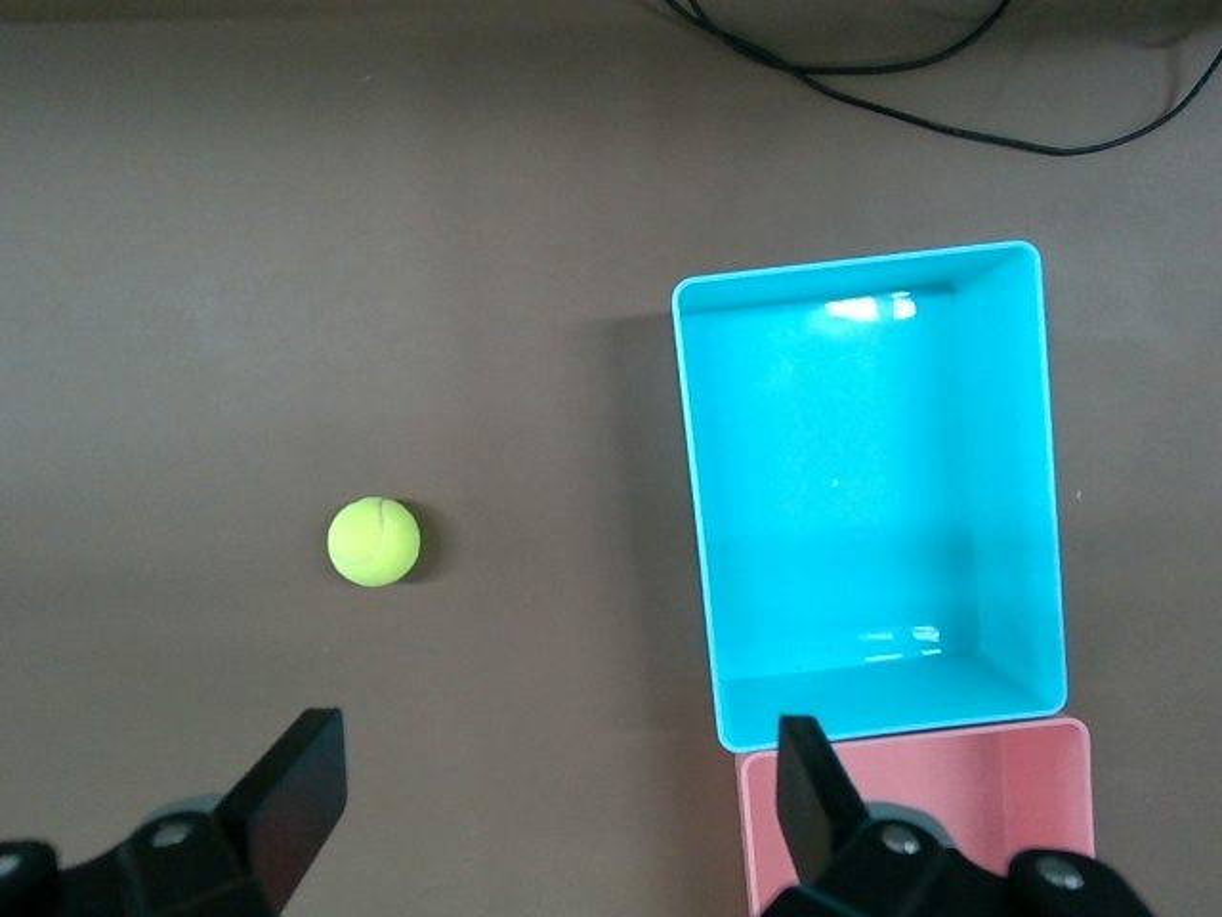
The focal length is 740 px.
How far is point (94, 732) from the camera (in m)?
0.602
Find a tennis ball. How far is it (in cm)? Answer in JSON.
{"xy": [375, 533], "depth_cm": 54.2}
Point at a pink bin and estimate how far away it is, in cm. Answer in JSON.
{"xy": [1007, 788], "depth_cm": 59.8}
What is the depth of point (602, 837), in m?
0.609
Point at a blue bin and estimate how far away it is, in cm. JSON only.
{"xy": [867, 411], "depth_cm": 58.9}
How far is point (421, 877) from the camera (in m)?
0.610
